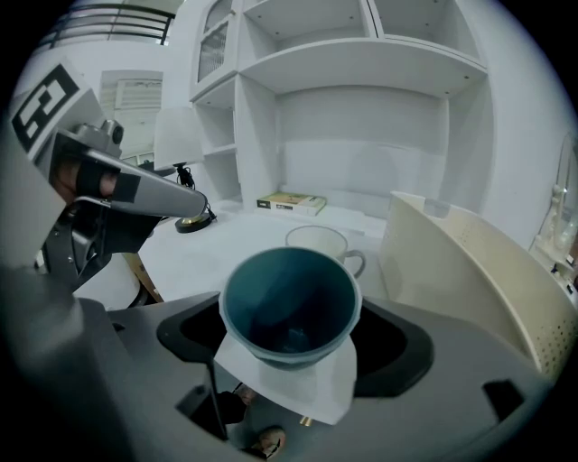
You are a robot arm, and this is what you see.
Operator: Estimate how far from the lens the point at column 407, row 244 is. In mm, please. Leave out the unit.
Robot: 152
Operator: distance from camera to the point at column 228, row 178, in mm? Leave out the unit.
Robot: 666
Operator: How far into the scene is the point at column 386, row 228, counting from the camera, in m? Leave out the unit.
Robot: 0.247
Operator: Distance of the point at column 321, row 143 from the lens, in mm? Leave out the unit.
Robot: 497
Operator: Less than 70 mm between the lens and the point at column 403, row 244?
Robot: no
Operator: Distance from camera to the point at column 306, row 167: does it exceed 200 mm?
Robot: yes
